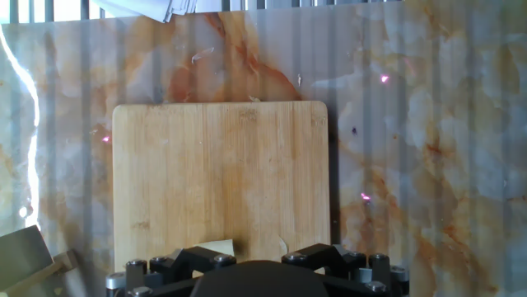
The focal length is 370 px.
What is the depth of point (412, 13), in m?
0.43
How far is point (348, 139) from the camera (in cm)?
42.8
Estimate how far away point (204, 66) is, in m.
0.42
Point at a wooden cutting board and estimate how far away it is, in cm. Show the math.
Pixel: (220, 163)
Opposite edges: (113, 188), (327, 182)
Apparent size = sqrt((327 - 113)^2 + (188 - 182)^2) = 214 px
Physical size: about 23.3 cm
Distance = focal length * physical size / apparent size = 370 * 23.3 / 214 = 40.3 cm
